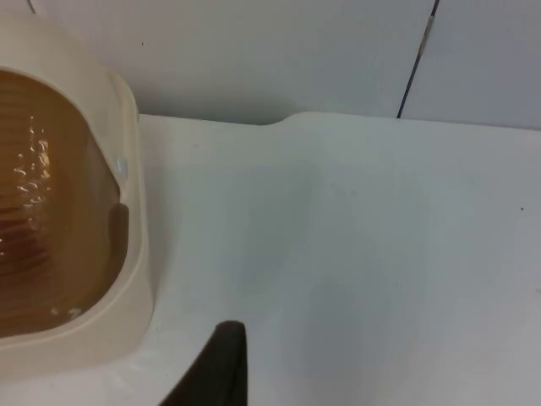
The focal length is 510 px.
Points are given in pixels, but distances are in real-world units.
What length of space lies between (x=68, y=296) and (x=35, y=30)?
173 millimetres

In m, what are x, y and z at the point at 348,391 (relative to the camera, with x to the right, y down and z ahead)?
(0.069, 0.151, 0.451)

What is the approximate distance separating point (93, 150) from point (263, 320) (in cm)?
22.7

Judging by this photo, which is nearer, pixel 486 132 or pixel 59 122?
pixel 59 122

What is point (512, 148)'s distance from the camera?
0.590 metres

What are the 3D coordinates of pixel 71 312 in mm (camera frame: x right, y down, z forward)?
(-133, 64, 349)

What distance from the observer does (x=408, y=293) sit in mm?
499

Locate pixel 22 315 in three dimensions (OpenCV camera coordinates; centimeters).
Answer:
(-16.1, 6.4, 34.0)

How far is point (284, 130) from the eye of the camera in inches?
23.88

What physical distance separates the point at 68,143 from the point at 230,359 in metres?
0.280

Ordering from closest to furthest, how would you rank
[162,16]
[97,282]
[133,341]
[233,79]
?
[97,282] → [133,341] → [162,16] → [233,79]

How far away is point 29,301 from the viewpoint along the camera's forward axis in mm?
339

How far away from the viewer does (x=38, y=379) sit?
45.7 cm

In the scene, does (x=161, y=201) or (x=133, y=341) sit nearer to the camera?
(x=133, y=341)

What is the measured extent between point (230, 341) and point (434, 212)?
1.579 feet

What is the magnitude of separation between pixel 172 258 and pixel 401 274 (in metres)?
0.229

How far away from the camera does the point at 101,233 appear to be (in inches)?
14.13

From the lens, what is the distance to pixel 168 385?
45.5 cm

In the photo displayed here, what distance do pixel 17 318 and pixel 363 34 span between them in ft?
1.289

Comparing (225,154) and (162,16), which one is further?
(225,154)

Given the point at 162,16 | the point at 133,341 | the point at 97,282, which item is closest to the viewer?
the point at 97,282

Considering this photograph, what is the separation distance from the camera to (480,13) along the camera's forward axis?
0.473 metres

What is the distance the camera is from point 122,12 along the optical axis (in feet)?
1.705
